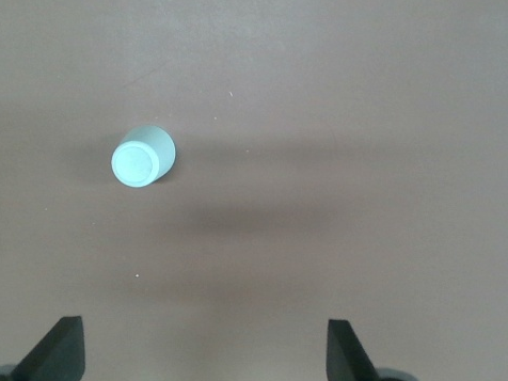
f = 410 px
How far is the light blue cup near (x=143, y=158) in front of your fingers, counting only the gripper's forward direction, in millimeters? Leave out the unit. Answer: 325
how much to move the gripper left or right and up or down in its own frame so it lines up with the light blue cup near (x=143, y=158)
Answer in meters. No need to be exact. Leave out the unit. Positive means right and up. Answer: (-0.10, 0.05)
